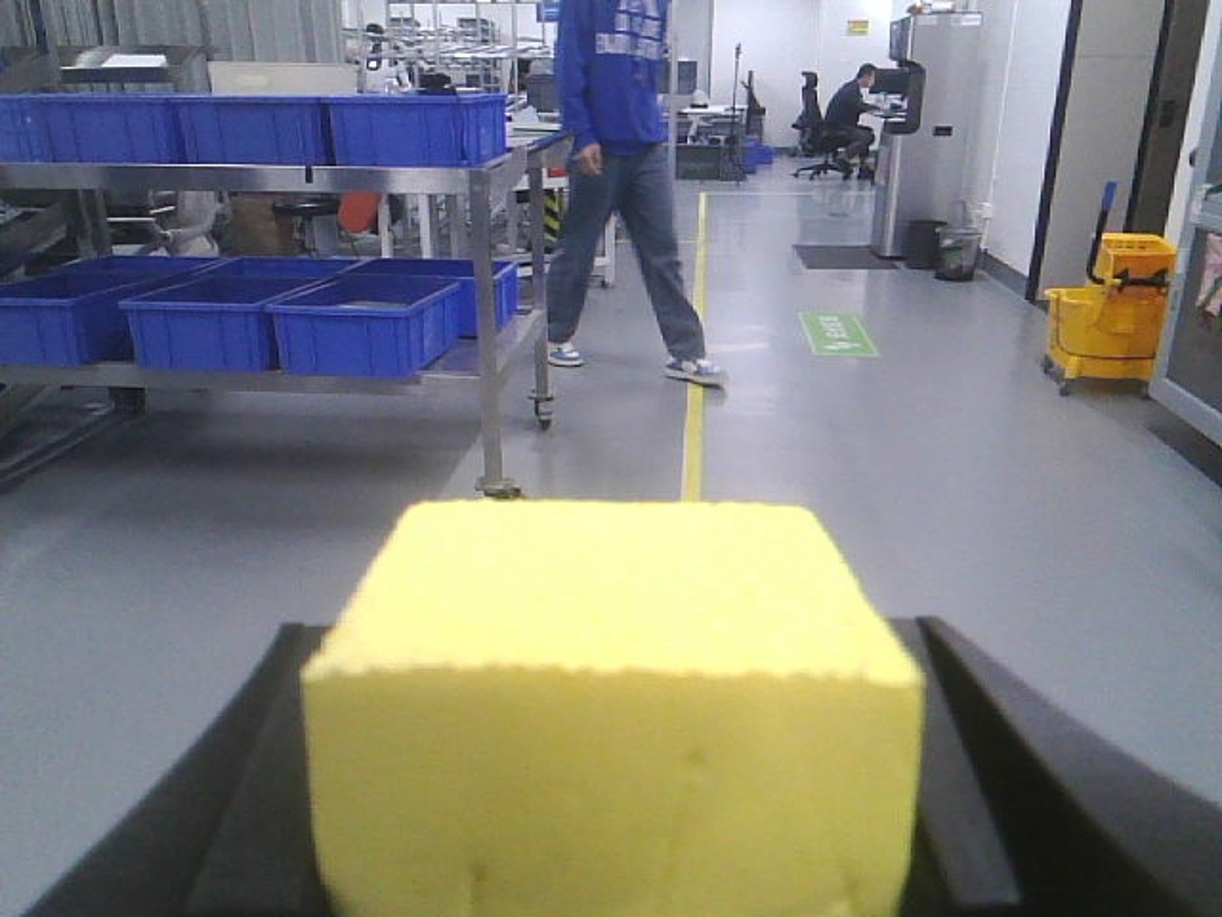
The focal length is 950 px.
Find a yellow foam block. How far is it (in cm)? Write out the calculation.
Pixel: (611, 709)
Edge pixels: (304, 708), (923, 708)
Span in the image = 923 - 304 = 619 px
True span: about 4.8 cm
Depth = focal length * true span / span in the image = 950 * 4.8 / 619 = 7.4 cm
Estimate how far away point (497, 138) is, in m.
2.315
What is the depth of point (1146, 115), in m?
4.137
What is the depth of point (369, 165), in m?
2.149
